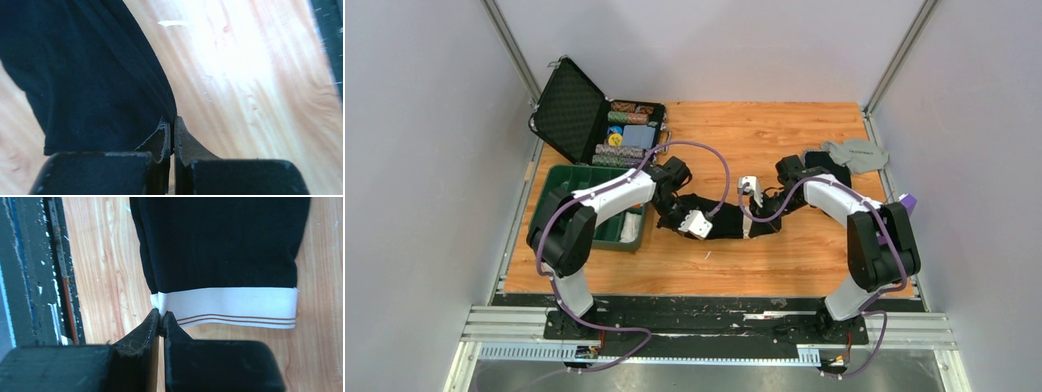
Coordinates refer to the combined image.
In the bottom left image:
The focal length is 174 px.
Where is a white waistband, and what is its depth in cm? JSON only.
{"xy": [234, 303], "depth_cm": 16.9}
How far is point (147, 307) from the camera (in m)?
0.21
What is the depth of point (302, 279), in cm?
15.8
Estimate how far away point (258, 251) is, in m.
0.16
